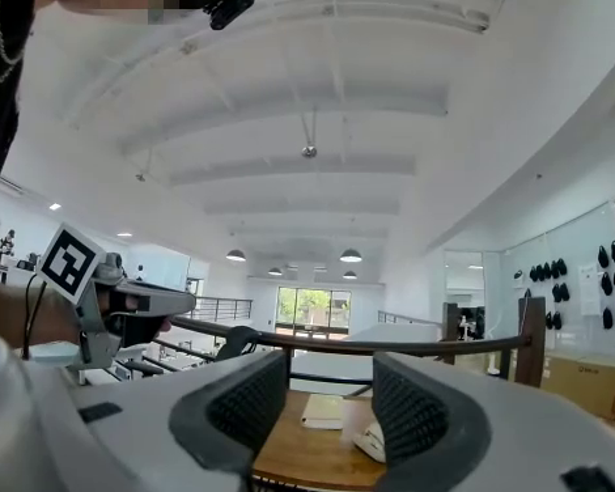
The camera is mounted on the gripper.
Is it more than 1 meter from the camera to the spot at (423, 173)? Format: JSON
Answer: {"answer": true}
